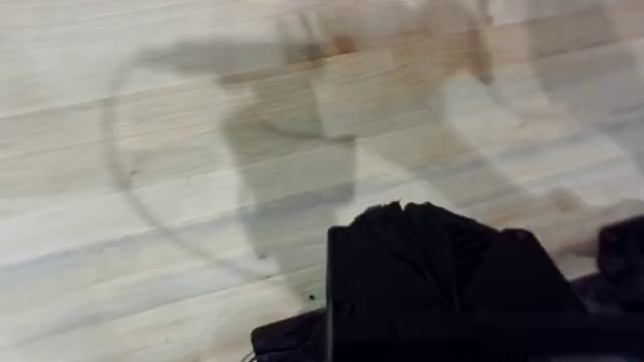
Prompt: Find the depth of the spot @ x=433, y=262. In m, please.
Response: 0.151

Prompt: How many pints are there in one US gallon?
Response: There are eight US pints in one US gallon.

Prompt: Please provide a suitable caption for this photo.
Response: Shadows fall across a pale wooden surface beside dark equipment at the lower edge.

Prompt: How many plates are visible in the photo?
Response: None

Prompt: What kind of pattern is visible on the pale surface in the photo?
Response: Streaky wood grain

